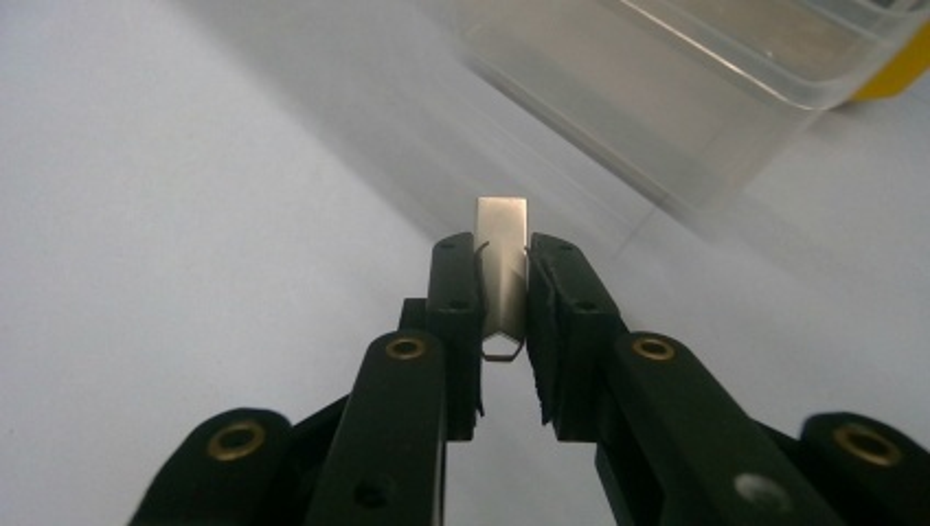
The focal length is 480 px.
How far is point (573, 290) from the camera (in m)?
0.083
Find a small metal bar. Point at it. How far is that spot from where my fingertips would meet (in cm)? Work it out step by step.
Where the fingertips would meet: pixel (501, 290), depth ~ 11.2 cm
Small metal bar: pixel (501, 211), depth ~ 12.2 cm
Forward = object depth - fingertip depth = 12.2 - 11.2 = 1.0 cm
Right of the fingertips ~ 0.1 cm
Down from the fingertips ~ -2.0 cm
Total distance = sqrt(forward**2 + right**2 + down**2) = sqrt(1.0**2 + 0.1**2 + (-2.0)**2) = 2.2 cm
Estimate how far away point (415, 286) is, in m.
0.171
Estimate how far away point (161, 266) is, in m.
0.177
